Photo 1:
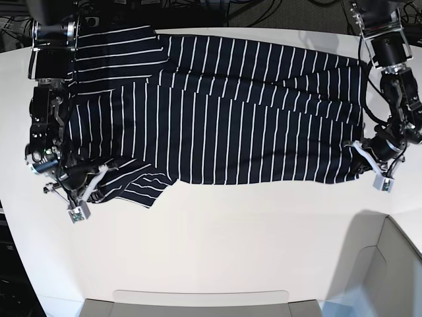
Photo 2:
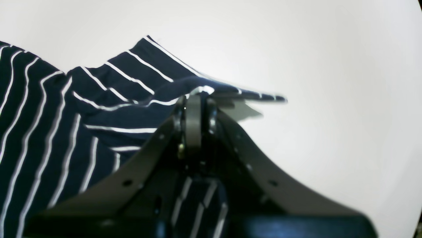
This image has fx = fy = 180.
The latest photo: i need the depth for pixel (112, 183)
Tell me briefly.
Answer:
Along the camera's viewing axis, pixel (112, 183) is 57mm out.
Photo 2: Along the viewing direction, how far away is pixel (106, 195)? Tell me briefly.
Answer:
The estimated depth of pixel (106, 195) from the camera is 52mm.
